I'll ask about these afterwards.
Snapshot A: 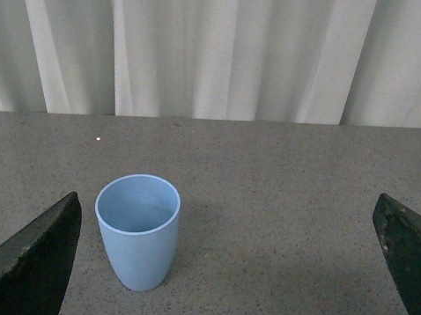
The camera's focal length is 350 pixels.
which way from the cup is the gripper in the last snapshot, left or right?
right

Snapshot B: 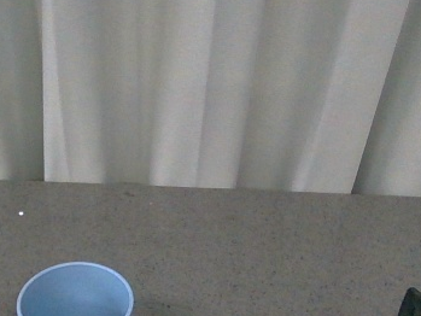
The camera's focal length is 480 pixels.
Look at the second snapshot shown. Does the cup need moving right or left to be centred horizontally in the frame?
right

